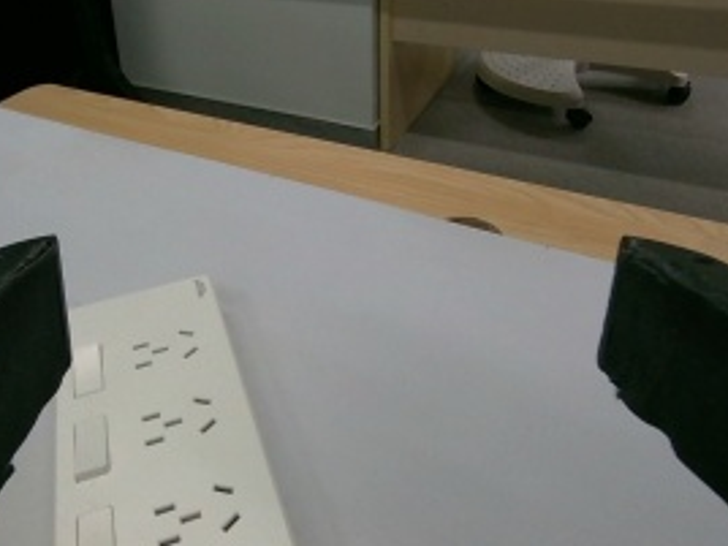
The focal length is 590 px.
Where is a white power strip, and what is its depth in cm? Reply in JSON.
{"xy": [167, 484], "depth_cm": 23.3}
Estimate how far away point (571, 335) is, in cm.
30.4
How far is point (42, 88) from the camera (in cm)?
70.5
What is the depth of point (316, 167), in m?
0.500
